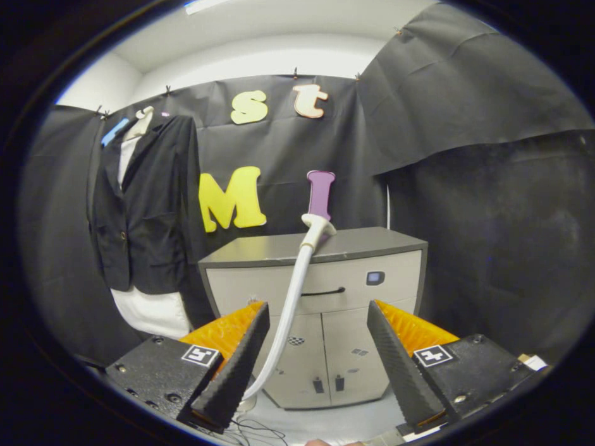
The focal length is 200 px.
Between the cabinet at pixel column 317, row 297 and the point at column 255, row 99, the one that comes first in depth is the cabinet at pixel column 317, row 297.
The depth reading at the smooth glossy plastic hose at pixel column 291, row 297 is 0.360 metres.
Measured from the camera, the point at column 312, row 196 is 1.013 metres away.
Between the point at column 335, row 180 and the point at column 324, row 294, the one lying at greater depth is the point at column 335, row 180.
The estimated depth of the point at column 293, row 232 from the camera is 1.016 metres.
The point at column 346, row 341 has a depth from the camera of 0.447 metres.
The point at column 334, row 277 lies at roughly 0.421 metres from the camera.
